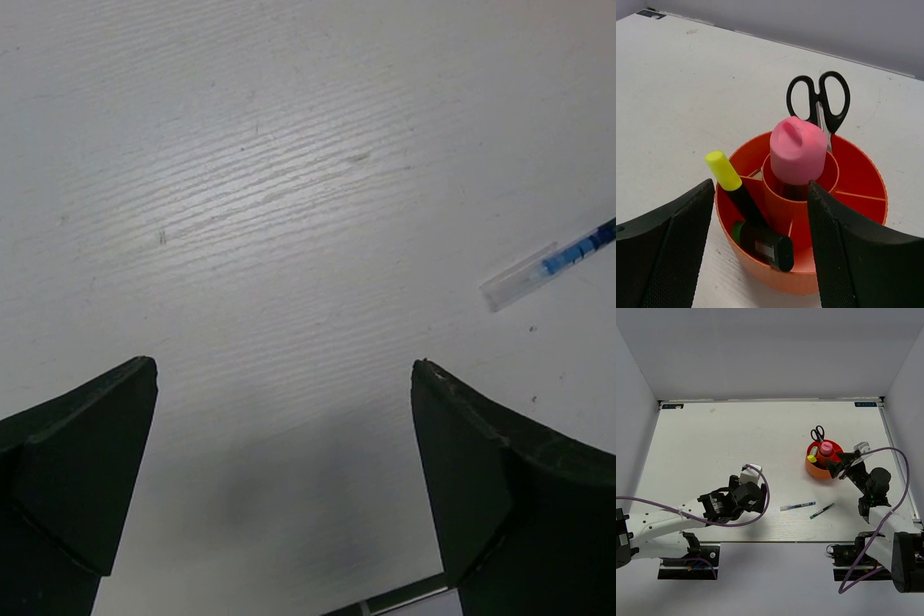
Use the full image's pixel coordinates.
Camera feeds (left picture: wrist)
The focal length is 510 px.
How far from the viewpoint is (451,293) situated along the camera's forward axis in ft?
0.816

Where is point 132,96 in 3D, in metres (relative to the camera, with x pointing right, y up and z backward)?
(-0.085, 0.102, -0.242)

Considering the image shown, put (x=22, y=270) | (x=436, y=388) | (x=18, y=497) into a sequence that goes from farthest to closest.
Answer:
(x=22, y=270), (x=436, y=388), (x=18, y=497)

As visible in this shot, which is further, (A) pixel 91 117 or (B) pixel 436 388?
(A) pixel 91 117

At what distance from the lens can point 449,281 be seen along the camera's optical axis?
0.815 feet

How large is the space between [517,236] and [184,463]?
0.198 m

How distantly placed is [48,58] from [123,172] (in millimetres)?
66

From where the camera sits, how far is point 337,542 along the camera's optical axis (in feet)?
0.808

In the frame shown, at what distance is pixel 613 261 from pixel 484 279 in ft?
0.219

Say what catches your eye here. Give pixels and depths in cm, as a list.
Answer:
- blue-white pen [597,238]: 24.5 cm

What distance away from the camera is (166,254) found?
0.242 metres

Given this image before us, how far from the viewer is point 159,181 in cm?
24.2

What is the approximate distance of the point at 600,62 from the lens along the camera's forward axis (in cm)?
25.2

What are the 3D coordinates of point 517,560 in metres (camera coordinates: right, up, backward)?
(0.032, -0.038, -0.076)

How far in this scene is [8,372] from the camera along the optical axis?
9.41 inches

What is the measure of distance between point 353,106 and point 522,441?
202 mm

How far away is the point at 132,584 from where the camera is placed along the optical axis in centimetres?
24.2
